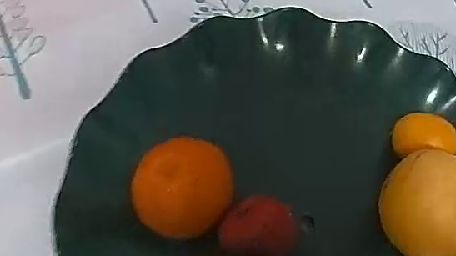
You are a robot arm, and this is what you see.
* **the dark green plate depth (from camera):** 28 cm
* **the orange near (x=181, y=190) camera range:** 22 cm
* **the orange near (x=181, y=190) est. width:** 5 cm
